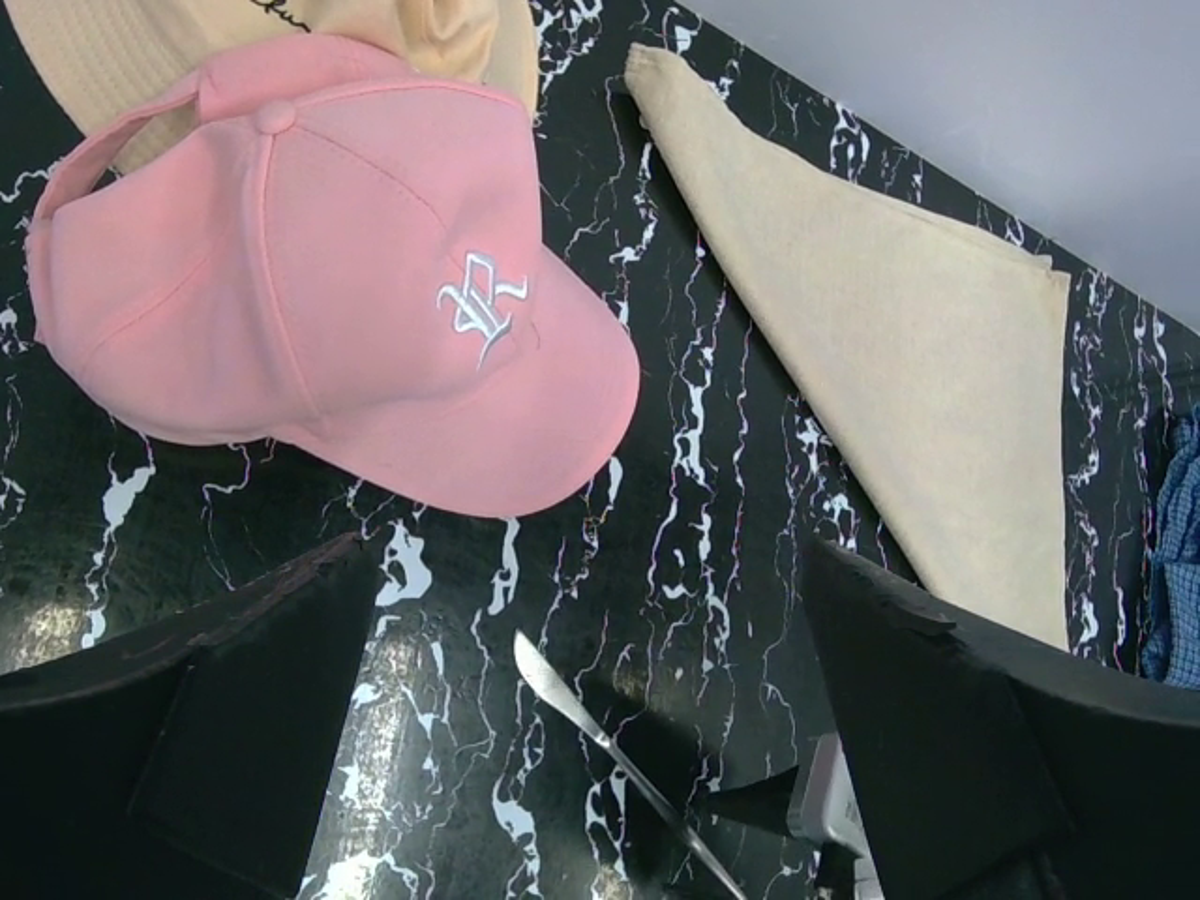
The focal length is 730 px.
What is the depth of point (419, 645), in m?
0.361
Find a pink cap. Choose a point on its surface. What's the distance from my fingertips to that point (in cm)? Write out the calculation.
Where the fingertips would meet: at (593, 551), depth ≈ 14.9 cm
Pink cap: at (319, 282), depth ≈ 25.8 cm
Forward = object depth − fingertip depth = 25.8 − 14.9 = 10.9 cm
Right of the fingertips ≈ -9.8 cm
Down from the fingertips ≈ -8.1 cm
Distance = √(forward² + right² + down²) = √(10.9² + (-9.8)² + (-8.1)²) = 16.7 cm
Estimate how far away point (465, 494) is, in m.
0.367
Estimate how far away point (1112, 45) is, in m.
0.489
